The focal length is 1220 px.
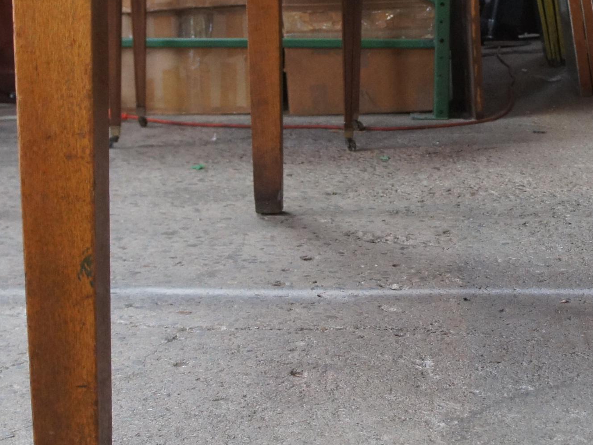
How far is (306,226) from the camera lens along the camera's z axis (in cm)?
241

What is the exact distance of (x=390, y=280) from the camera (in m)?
2.03

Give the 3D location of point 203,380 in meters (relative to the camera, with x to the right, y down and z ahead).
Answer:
(-0.12, 0.20, 1.63)

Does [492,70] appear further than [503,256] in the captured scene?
Yes

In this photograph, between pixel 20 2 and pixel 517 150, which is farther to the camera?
pixel 517 150

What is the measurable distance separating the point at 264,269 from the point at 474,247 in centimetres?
39

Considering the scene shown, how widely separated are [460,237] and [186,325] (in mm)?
650

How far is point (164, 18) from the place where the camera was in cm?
383

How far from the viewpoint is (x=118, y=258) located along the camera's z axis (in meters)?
2.21

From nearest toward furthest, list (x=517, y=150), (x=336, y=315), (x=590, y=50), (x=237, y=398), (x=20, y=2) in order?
(x=20, y=2), (x=237, y=398), (x=336, y=315), (x=517, y=150), (x=590, y=50)

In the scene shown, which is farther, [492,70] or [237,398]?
[492,70]

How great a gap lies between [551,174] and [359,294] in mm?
1001

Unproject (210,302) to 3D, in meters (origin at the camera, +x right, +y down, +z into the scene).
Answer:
(-0.13, 0.12, 1.94)

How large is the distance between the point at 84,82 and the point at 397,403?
65cm

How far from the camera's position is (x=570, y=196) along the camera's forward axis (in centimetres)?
257

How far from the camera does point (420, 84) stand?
12.4 feet

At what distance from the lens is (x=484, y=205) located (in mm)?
2527

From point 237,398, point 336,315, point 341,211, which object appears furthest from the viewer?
point 341,211

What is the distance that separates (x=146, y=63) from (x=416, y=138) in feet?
3.08

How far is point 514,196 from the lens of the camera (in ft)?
8.51

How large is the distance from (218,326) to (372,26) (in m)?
2.11

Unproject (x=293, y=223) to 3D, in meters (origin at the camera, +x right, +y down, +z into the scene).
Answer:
(0.00, 0.00, 2.43)

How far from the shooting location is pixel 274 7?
2.43 metres
